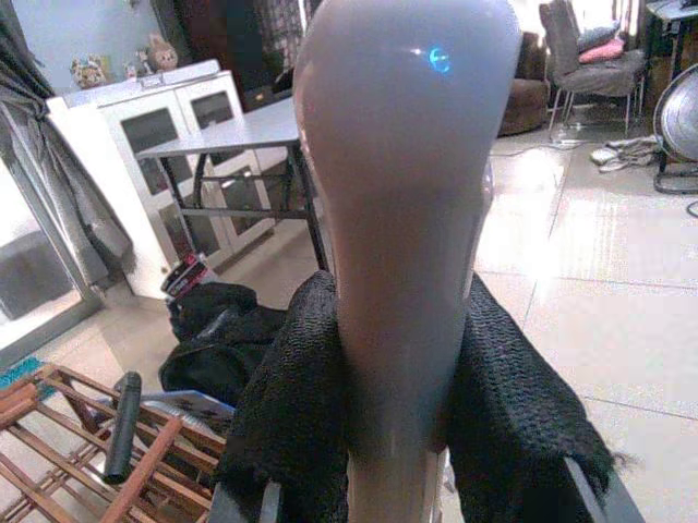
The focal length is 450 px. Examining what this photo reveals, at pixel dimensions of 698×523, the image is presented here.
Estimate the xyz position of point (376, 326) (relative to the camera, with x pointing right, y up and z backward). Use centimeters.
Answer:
(0.3, -0.9, -6.2)

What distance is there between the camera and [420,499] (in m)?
0.085

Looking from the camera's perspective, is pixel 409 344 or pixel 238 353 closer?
pixel 409 344

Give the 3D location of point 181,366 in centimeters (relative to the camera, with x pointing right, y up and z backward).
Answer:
(-35.8, -21.8, -93.1)

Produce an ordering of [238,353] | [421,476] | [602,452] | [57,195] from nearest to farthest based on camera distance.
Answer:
[602,452]
[421,476]
[238,353]
[57,195]

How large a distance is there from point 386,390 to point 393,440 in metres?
0.012

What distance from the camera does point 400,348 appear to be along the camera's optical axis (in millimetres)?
63

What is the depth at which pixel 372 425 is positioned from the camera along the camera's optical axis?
7.1cm

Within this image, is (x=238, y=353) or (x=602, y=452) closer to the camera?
(x=602, y=452)

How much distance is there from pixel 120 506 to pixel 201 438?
0.126 m

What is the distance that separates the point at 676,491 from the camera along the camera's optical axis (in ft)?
2.720

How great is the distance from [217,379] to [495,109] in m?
0.901

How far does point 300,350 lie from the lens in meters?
0.068

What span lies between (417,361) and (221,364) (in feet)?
2.950

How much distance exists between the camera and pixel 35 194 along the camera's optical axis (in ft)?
5.624

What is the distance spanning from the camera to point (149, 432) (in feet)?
2.192

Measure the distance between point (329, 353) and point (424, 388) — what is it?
0.015 metres

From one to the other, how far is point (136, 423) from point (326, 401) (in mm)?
741

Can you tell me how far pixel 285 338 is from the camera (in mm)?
72

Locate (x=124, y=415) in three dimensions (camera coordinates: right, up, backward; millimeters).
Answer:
(-350, -235, -682)

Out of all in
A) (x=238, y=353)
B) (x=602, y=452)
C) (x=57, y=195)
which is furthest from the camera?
(x=57, y=195)

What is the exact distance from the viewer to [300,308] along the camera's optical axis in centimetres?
7.7
